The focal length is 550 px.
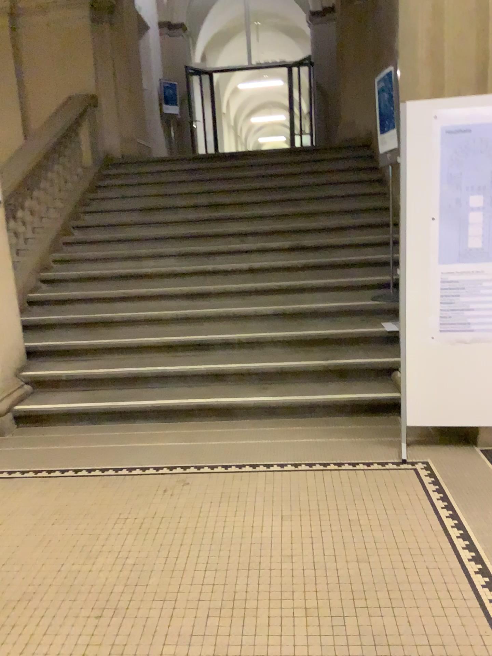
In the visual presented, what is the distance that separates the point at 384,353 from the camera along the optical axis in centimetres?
417

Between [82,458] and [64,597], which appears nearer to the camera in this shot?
[64,597]

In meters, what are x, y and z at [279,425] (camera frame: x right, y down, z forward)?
(0.23, 0.70, 3.68)

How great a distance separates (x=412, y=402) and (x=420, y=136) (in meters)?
1.49

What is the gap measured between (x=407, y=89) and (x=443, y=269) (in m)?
1.16

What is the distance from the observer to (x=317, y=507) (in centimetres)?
264

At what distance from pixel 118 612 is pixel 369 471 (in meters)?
1.50

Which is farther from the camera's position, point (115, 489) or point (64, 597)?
point (115, 489)

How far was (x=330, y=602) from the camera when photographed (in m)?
2.01

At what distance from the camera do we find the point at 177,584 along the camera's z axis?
2.15 meters

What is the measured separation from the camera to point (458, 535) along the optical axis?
7.70 ft

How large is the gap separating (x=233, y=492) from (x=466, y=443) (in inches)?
56.5

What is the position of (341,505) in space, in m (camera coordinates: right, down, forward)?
(0.46, 0.89, 2.65)

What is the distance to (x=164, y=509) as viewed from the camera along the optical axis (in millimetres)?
2705

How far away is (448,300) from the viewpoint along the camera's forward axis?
9.97ft

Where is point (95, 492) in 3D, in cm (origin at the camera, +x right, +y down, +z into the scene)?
(-79, 91, 289)

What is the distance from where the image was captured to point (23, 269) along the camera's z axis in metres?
4.37

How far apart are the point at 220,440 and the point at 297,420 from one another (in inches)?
23.2

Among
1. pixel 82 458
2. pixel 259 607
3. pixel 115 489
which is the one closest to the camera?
pixel 259 607

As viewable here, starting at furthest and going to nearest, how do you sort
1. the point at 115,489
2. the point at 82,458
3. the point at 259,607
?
the point at 82,458 → the point at 115,489 → the point at 259,607

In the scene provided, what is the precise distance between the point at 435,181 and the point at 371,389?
59.8 inches

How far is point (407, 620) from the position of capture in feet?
6.25
